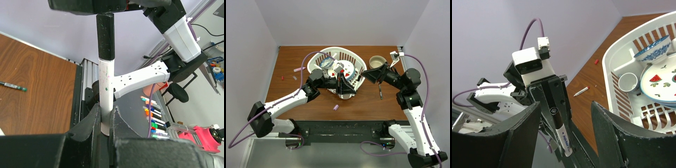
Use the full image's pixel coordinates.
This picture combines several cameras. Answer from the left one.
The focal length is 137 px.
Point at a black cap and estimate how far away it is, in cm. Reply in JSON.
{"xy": [105, 36], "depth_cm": 9.2}
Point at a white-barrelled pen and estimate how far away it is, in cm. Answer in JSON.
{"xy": [106, 87], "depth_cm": 11.5}
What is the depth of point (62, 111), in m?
0.47
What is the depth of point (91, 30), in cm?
61.6
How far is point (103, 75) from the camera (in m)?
0.11
